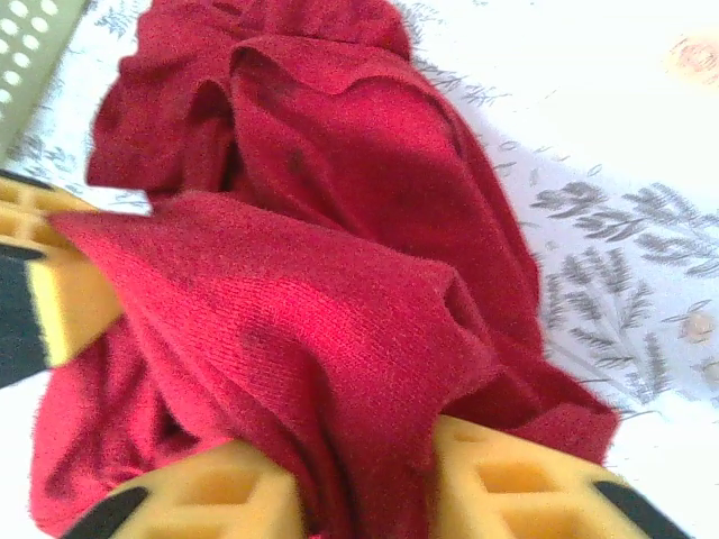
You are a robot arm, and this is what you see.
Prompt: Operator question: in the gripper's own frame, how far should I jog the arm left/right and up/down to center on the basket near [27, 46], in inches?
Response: Shift 9.6 inches to the left and 3.3 inches up.

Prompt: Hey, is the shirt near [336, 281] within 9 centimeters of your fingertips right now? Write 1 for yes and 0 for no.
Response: 1

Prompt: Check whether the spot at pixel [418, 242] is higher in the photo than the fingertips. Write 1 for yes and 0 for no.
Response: 1.

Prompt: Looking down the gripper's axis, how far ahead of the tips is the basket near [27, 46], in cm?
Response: About 28.8 centimeters.

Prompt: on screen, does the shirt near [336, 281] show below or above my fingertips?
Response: In the shot, the shirt near [336, 281] is above the fingertips.

